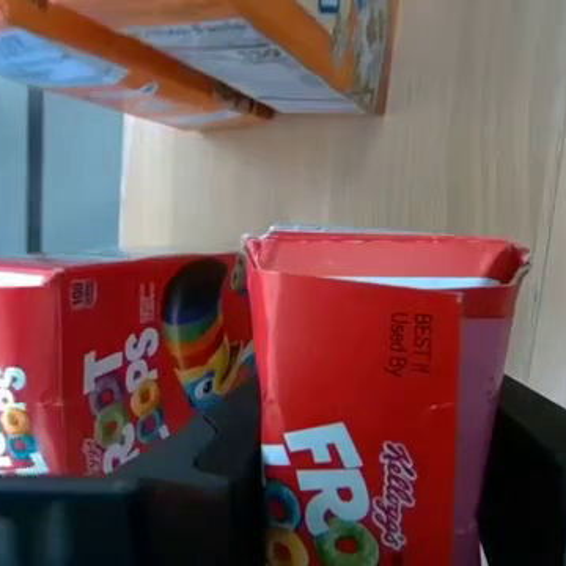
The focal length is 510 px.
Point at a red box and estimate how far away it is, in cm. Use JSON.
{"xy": [376, 412], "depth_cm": 6.3}
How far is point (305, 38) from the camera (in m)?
0.13
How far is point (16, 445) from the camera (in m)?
0.11
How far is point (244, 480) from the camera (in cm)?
6.1
